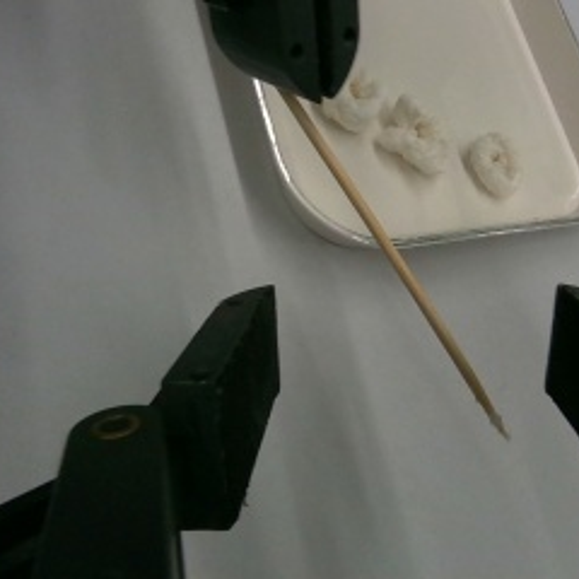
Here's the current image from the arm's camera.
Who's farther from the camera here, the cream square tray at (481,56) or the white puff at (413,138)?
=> the cream square tray
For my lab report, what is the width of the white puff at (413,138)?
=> 2.4 centimetres
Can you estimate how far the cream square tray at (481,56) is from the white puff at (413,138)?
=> 7.5 centimetres
